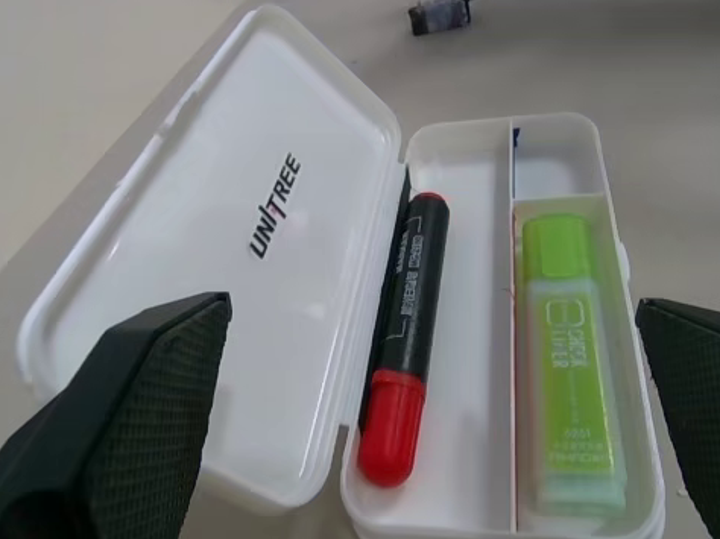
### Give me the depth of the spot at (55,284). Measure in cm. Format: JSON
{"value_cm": 13.7}

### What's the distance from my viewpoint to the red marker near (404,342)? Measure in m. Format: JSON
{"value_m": 0.206}

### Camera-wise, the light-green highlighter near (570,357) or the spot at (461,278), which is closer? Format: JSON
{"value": "light-green highlighter near (570,357)"}

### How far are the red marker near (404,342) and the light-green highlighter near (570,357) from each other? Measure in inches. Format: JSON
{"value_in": 2.2}

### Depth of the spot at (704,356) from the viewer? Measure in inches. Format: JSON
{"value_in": 3.1}

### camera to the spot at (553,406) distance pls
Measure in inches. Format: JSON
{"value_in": 7.3}

